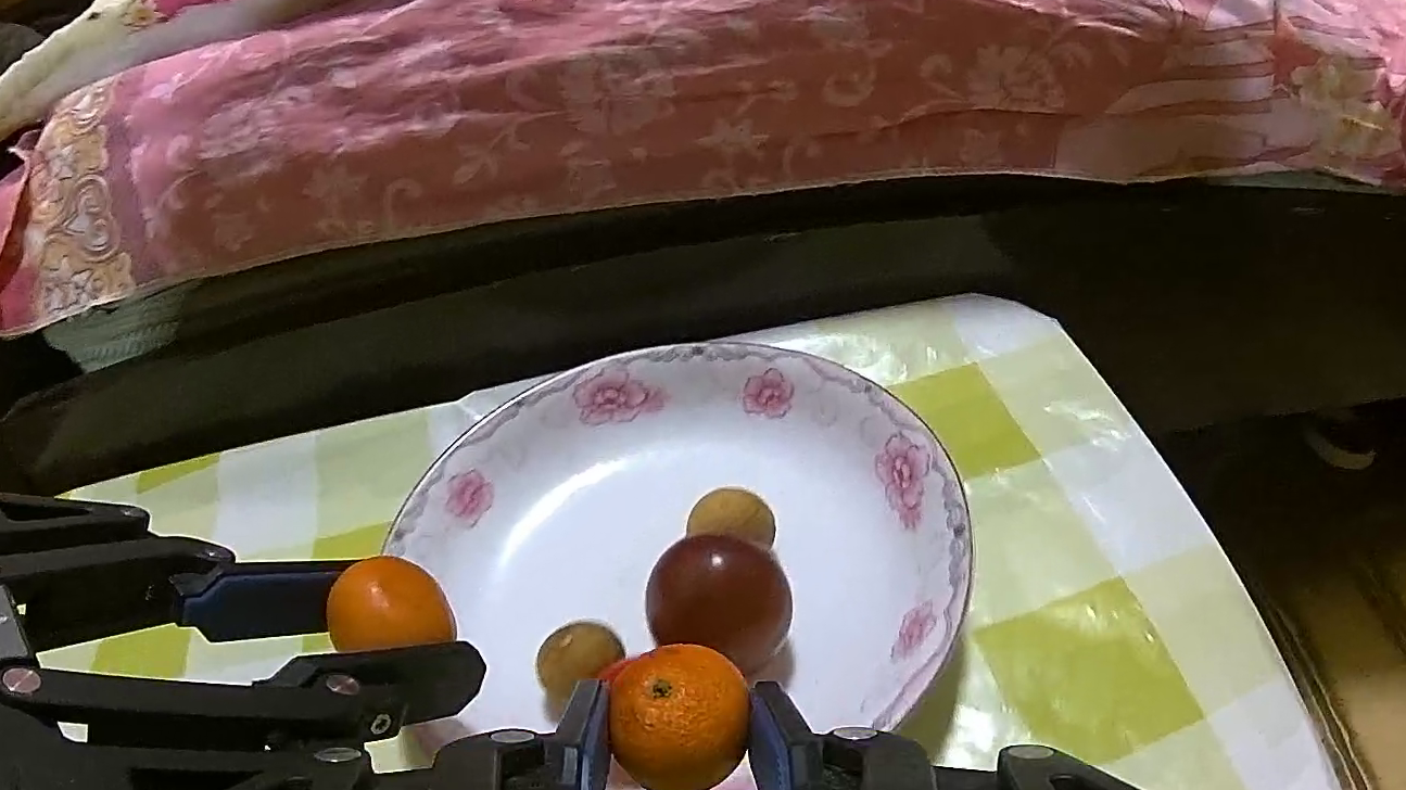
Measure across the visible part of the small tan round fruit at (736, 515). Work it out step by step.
Actual size ≈ 2.5 cm
Edges: (692, 508), (774, 522)
Size in the image = √((774 - 692)² + (522 - 508)²) = 83 px
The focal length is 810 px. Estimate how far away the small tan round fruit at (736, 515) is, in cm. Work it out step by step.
Depth = focal length · actual size / size in the image = 810 · 2.5 / 83 = 24.4 cm
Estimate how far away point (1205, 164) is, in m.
0.296
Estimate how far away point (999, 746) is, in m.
0.205
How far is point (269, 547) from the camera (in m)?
0.304
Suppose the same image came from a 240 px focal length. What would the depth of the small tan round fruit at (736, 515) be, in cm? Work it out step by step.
Depth = focal length · actual size / size in the image = 240 · 2.5 / 83 = 7.2 cm
